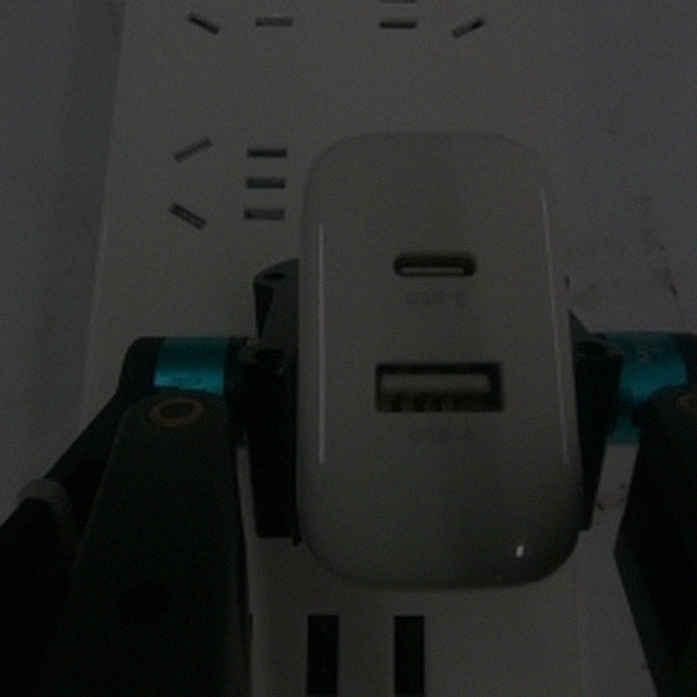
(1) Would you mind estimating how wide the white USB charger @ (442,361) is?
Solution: 34 mm.
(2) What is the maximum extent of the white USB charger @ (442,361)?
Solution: 58 mm.
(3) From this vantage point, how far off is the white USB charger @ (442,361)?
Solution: 78 mm.
